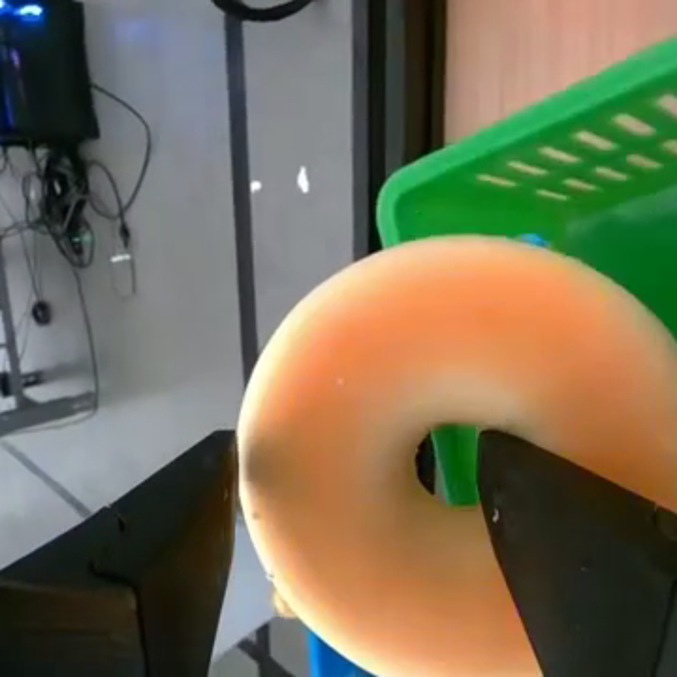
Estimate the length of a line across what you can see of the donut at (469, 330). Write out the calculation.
True span ≈ 8.1 cm
Opposite edges: (286, 601), (636, 301)
Span in pixels = √((636 − 286)² + (601 − 301)²) = 461 px
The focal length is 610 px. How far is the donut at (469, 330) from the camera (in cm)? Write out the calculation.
Distance = focal length × true span ÷ span in pixels = 610 × 8.1 ÷ 461 = 10.7 cm
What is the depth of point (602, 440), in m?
0.097
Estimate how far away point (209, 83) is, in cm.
154.9
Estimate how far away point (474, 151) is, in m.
0.123
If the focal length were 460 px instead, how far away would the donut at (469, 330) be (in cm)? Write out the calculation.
Distance = focal length × true span ÷ span in pixels = 460 × 8.1 ÷ 461 = 8.1 cm
